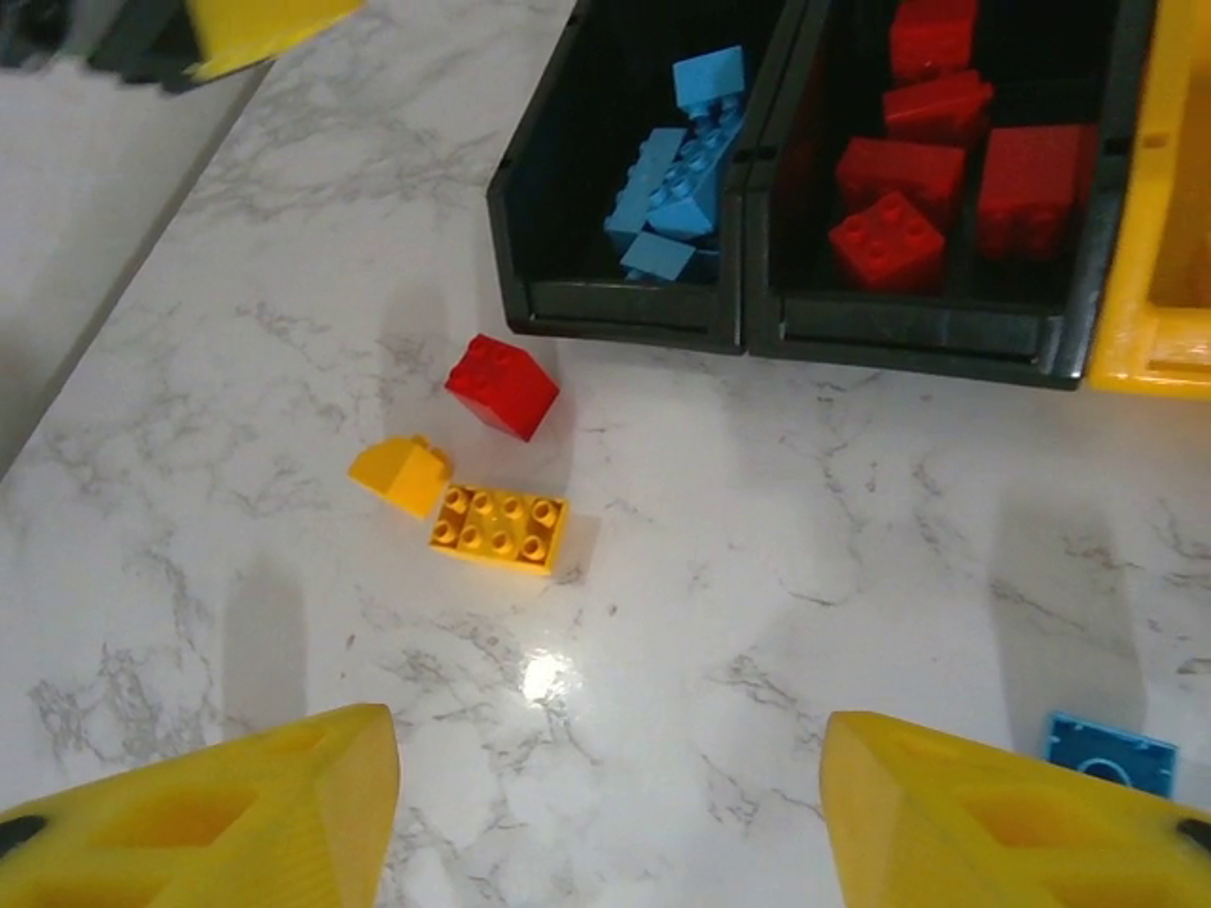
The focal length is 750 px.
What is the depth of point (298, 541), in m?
0.397
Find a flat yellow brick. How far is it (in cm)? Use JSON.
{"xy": [500, 524], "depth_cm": 32.8}
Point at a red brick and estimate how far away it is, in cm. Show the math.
Pixel: (500, 384)
Edges: (460, 358), (546, 413)
Size in the image = sqrt((546 - 460)^2 + (413 - 358)^2) = 102 px
True size: about 4.9 cm
Distance from the camera = focal length * true size / size in the image = 750 * 4.9 / 102 = 36.0 cm
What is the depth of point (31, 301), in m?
0.585
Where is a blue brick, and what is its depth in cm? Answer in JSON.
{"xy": [1111, 750], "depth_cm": 21.4}
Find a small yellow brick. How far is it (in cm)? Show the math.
Pixel: (400, 470)
Edges: (384, 500), (421, 438)
Size in the image = sqrt((421 - 384)^2 + (500 - 438)^2) = 72 px
True size: about 3.3 cm
Distance from the camera = focal length * true size / size in the image = 750 * 3.3 / 72 = 34.4 cm
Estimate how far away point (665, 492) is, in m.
0.327
